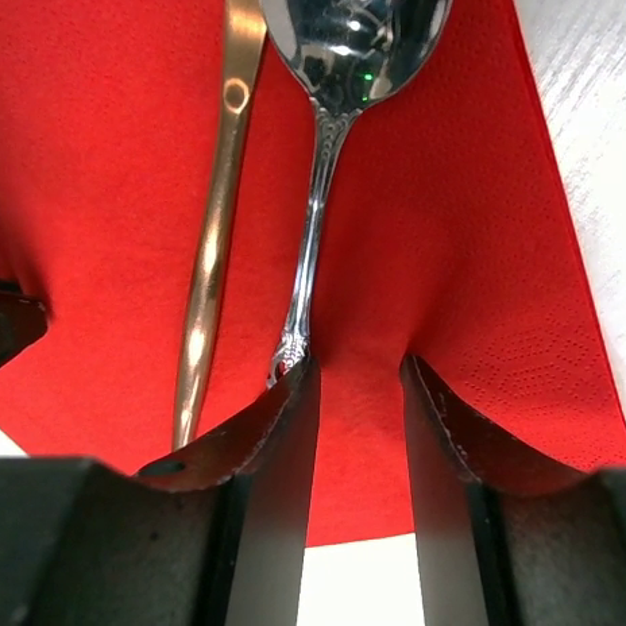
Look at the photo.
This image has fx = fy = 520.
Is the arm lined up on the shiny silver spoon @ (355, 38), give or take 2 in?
No

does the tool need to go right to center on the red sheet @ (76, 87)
No

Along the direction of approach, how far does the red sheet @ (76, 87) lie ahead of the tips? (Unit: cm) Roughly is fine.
4 cm

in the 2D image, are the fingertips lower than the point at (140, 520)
No

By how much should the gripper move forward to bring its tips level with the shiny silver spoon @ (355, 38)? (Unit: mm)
24 mm

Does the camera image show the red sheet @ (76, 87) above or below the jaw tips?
Above

